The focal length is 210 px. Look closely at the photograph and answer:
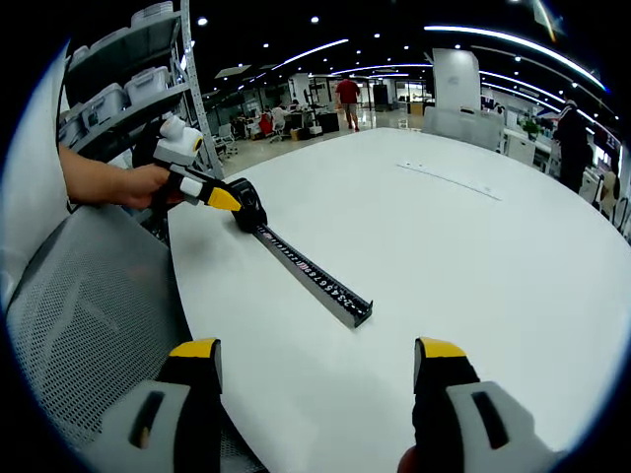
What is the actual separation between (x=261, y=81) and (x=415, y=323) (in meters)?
6.818

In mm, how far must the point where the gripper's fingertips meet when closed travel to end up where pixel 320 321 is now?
79

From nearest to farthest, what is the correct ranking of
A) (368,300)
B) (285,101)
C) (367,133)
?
1. (368,300)
2. (367,133)
3. (285,101)

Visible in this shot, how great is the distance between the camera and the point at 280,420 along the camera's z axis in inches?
4.98

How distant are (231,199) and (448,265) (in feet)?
1.028

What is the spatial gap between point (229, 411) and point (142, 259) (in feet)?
0.869

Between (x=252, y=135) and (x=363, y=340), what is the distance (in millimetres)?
5658

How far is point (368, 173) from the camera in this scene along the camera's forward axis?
481 mm

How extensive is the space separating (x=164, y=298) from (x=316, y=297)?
233 millimetres

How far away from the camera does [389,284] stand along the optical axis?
0.739ft

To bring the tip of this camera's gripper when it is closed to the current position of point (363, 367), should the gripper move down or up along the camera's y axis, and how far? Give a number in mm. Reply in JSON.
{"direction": "down", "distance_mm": 47}

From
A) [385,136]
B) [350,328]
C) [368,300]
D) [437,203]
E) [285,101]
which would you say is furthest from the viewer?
[285,101]

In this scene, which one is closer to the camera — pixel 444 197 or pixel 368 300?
pixel 368 300

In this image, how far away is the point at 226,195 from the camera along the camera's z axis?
0.913 ft

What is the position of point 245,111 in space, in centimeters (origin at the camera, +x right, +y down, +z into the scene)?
(-217.0, -387.9, 495.9)

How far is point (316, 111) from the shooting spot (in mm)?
4059

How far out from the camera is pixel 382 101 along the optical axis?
4987 millimetres

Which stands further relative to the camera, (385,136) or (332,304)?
(385,136)

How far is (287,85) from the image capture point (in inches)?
191.62

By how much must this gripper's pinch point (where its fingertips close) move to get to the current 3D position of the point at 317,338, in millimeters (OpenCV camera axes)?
(-6, 30, 62)

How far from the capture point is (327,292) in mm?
216

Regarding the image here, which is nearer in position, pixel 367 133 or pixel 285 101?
pixel 367 133

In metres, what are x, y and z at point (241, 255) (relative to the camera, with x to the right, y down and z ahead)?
(-0.121, 0.018, 0.304)

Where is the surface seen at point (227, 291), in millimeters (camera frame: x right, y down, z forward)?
(-122, 63, 251)

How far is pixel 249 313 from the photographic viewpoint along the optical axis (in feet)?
0.722

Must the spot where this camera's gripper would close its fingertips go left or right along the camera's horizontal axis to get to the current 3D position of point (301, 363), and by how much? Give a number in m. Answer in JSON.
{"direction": "left", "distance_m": 0.021}

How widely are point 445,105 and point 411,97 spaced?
1.349m
